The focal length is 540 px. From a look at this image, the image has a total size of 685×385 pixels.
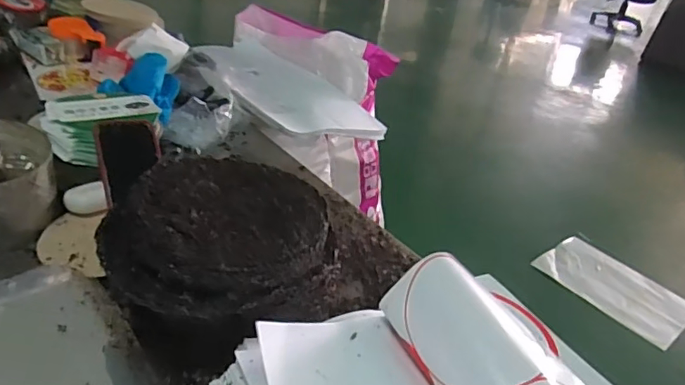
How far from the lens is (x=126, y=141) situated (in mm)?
727

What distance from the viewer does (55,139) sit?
28.02 inches

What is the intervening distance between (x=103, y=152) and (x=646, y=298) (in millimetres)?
1753

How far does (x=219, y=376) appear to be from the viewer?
0.513 meters

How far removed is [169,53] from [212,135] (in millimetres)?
228

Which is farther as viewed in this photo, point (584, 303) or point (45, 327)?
point (584, 303)

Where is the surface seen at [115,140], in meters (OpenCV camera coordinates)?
(-0.301, -0.069, 0.719)

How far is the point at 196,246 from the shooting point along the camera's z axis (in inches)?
20.13

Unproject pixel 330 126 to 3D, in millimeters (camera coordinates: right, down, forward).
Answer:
(-23, -134, 1089)

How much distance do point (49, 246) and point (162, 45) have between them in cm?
53.4

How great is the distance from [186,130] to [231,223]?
0.459m

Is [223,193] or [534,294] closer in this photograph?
[223,193]

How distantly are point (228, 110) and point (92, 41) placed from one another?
40.5 cm

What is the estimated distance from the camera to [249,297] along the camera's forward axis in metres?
0.502

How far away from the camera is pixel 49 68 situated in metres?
1.111

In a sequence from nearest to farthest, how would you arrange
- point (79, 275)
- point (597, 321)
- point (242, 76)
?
point (79, 275)
point (242, 76)
point (597, 321)

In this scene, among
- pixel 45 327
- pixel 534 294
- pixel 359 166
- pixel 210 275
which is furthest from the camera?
pixel 534 294

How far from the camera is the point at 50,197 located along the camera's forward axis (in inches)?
27.35

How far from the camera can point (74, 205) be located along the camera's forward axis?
0.712 meters

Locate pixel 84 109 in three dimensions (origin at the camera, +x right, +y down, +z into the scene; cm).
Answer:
(-37.3, -11.9, 78.2)

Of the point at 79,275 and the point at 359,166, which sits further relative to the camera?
the point at 359,166

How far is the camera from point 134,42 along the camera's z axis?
102.7 centimetres

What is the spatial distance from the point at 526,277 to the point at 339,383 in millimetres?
1630
